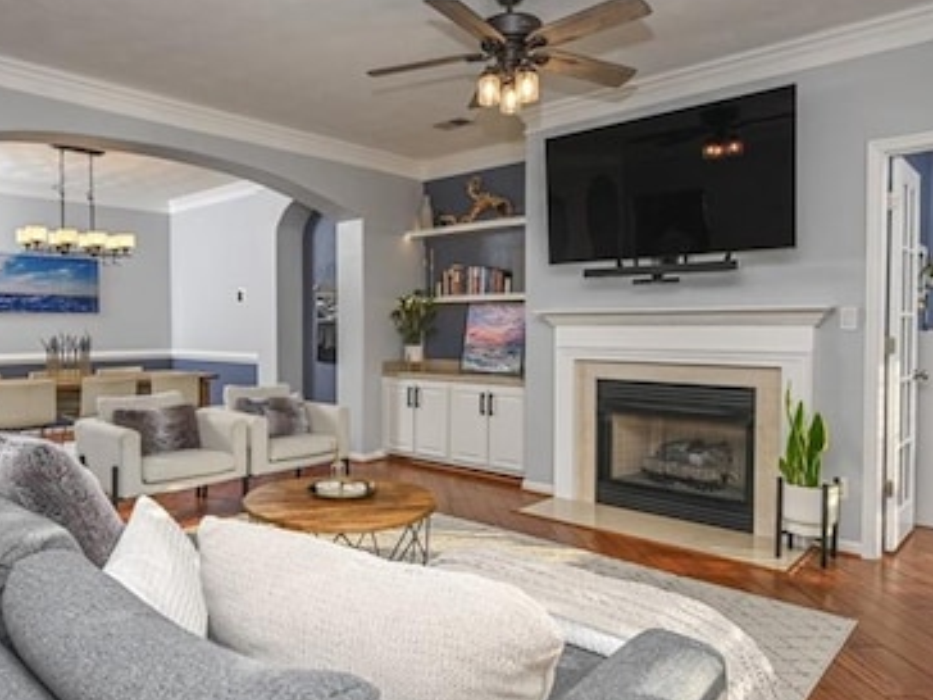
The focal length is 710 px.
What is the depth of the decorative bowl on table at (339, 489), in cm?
306.3
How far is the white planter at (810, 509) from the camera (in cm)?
359.0
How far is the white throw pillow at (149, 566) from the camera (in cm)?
124.7
